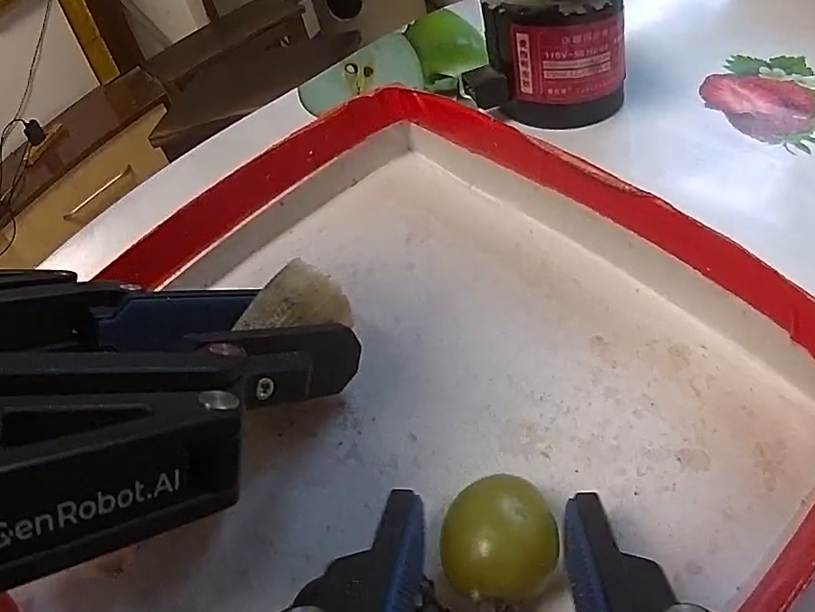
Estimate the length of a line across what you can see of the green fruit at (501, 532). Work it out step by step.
True span ≈ 2.7 cm
Opposite edges: (492, 601), (510, 474)
Span in pixels = √((510 − 492)² + (601 − 474)²) = 128 px
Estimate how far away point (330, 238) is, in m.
0.204
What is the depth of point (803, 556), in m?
0.102
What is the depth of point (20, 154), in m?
1.323
